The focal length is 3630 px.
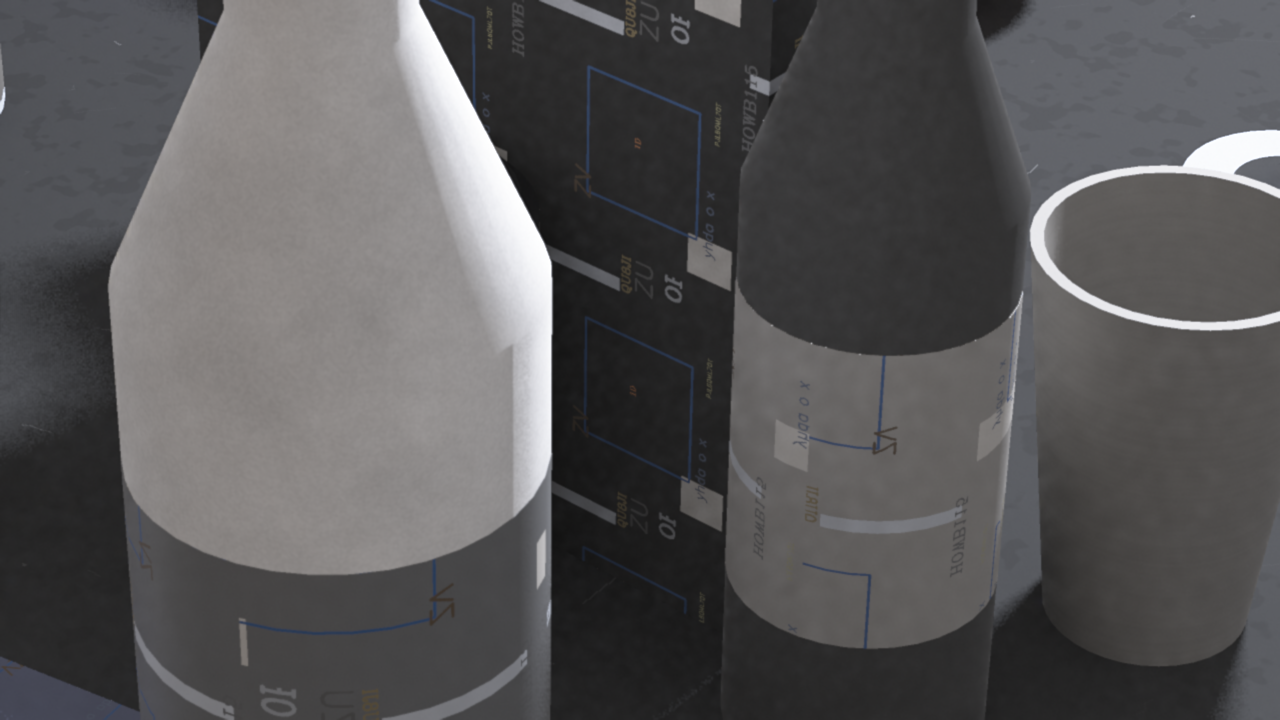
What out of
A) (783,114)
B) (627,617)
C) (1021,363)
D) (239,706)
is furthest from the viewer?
(1021,363)

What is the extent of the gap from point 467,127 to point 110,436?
0.326 metres

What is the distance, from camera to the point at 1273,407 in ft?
2.610

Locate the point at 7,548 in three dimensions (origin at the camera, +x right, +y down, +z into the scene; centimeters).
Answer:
(-15.1, 4.5, 86.8)

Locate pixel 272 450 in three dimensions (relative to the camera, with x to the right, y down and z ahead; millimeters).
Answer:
(-61, 15, 599)

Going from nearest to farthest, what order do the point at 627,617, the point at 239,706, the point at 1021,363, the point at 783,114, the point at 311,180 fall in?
1. the point at 311,180
2. the point at 239,706
3. the point at 783,114
4. the point at 627,617
5. the point at 1021,363

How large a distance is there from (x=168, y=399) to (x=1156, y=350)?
258 millimetres

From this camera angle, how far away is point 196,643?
63.1cm

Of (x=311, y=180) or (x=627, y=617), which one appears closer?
(x=311, y=180)

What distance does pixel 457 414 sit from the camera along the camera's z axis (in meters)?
0.604

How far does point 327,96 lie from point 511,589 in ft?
0.332

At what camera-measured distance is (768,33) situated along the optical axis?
2.468ft

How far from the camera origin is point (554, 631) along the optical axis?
0.845 meters

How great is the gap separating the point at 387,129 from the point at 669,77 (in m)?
0.196

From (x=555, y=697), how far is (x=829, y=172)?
16.4 centimetres

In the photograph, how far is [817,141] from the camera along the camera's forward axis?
0.722 metres

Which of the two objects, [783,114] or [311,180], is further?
[783,114]

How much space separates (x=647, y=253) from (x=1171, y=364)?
0.118 m

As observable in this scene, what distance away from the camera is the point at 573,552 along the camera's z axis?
86.7 cm

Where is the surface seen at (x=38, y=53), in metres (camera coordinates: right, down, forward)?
(-0.178, -0.090, 1.071)

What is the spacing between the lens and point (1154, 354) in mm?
780

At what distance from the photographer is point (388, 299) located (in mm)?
592
